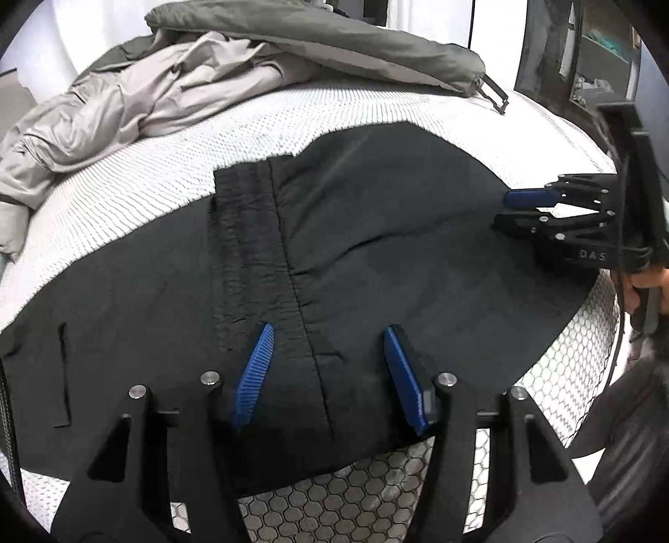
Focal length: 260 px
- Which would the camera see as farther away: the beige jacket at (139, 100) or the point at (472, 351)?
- That would be the beige jacket at (139, 100).
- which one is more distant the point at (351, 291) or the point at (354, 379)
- Farther: the point at (351, 291)
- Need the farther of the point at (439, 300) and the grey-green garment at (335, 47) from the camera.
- The grey-green garment at (335, 47).
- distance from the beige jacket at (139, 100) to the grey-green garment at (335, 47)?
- 44.5 cm or so.
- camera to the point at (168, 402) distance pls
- It's roughly 6.8 cm from the lens.
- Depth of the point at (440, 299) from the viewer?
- The camera is 15.9 cm from the point at (440, 299).
